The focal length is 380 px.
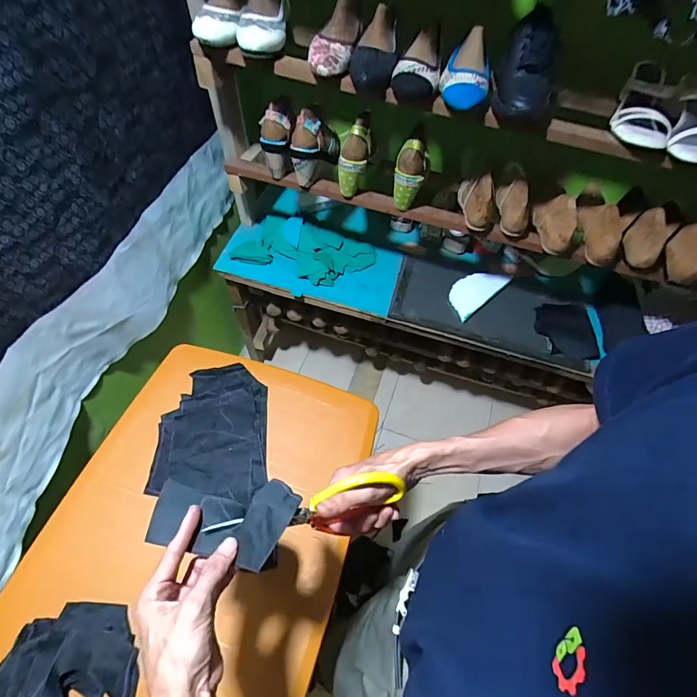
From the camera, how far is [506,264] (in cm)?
118.6

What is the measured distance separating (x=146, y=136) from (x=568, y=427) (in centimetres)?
91.5

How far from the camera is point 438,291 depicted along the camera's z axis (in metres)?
1.12

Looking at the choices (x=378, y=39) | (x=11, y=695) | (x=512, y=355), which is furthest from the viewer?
(x=512, y=355)

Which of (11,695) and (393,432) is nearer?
(11,695)

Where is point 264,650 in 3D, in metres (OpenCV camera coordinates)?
(-0.122, 0.441, 0.561)

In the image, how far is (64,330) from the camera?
2.401 ft

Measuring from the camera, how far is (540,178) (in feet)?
3.23

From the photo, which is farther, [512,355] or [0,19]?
[512,355]

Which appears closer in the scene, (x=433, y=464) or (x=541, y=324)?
(x=433, y=464)

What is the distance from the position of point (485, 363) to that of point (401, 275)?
395 millimetres

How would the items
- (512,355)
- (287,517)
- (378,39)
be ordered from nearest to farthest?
(287,517), (378,39), (512,355)

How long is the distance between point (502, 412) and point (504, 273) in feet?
2.24

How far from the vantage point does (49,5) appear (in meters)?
0.54

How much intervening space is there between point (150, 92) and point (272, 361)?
1.10 meters

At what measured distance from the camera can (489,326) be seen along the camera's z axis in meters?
1.04

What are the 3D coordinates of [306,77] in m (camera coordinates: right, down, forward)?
(-0.077, -0.503, 0.709)

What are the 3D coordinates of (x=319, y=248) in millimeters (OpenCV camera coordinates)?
(-85, -293, 1123)

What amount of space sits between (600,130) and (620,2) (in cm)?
22.6

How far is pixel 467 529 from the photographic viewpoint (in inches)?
16.50

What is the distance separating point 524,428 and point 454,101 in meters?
0.58

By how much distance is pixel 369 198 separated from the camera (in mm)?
924

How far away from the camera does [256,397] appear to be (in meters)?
0.78
